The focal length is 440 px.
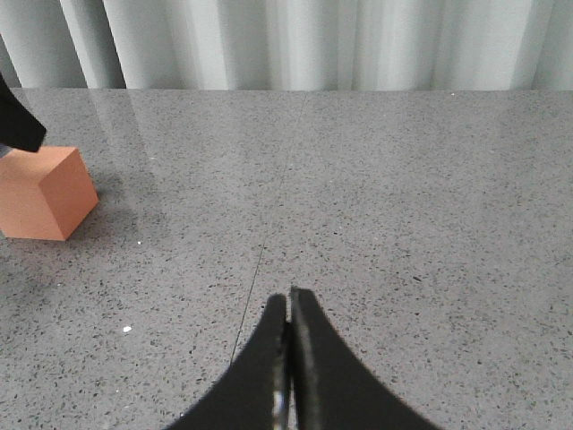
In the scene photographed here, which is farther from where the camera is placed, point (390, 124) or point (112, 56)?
point (112, 56)

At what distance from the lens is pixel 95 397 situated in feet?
0.885

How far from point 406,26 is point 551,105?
0.686 ft

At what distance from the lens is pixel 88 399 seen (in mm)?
268

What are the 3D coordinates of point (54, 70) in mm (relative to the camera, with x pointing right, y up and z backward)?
(-363, 212, -704)

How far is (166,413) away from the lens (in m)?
0.259

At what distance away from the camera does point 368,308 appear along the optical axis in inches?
12.31

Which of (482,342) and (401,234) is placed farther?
(401,234)

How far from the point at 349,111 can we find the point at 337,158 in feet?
0.391

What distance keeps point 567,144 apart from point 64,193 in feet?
1.671

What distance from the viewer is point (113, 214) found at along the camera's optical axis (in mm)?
419

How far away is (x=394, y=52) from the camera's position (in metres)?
0.602

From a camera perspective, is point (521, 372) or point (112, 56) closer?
point (521, 372)

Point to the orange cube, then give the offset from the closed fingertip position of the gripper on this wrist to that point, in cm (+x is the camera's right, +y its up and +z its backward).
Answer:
[44,194], offset (-19.9, 4.0, -24.7)

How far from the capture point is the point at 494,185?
16.76 inches

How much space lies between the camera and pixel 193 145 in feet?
1.711

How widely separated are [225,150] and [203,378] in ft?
0.952

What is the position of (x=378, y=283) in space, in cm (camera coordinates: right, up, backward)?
(7.1, -5.9, -33.2)
